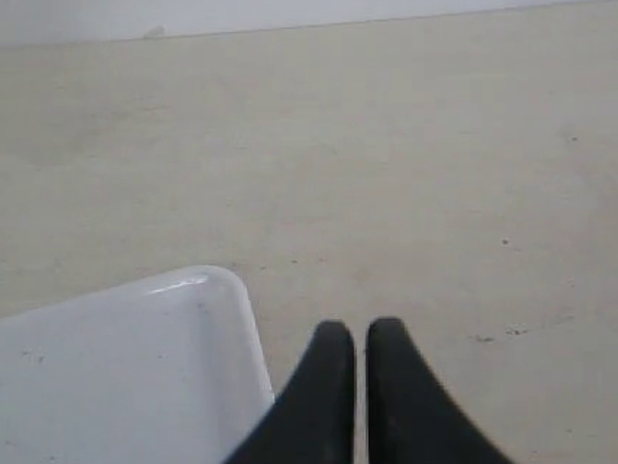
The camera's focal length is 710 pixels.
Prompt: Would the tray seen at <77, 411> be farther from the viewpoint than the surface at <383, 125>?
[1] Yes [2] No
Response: [2]

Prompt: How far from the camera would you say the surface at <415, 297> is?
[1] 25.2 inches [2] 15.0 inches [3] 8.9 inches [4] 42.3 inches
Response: [2]

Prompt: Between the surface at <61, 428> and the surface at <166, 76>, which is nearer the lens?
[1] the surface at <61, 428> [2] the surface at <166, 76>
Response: [1]

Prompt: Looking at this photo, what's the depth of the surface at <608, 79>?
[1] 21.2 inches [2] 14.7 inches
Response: [1]

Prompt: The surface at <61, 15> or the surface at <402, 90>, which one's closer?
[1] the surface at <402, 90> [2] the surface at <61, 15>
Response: [1]

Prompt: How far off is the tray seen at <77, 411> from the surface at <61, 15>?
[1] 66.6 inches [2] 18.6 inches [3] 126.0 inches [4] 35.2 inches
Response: [2]

